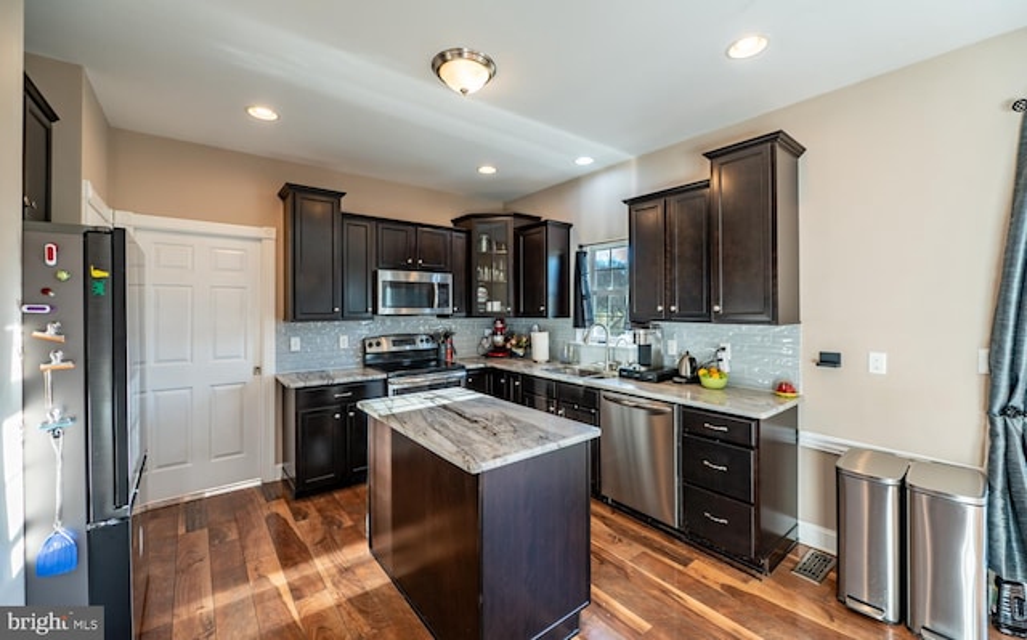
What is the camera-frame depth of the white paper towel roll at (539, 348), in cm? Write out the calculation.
Opposite edges: (540, 331), (539, 363)
Real size across the view ≈ 34.5 cm
Size in pixels = sqrt((540 - 539)^2 + (363 - 331)^2) = 32 px
Focal length ≈ 420 px
Distance from the camera = focal length * real size / size in pixels = 420 * 34.5 / 32 = 452.8 cm
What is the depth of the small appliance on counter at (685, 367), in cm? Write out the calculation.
Opposite edges: (687, 350), (686, 383)
Real size across the view ≈ 25.5 cm
Size in pixels = sqrt((687 - 686)^2 + (383 - 350)^2) = 33 px
Distance from the camera = focal length * real size / size in pixels = 420 * 25.5 / 33 = 324.5 cm
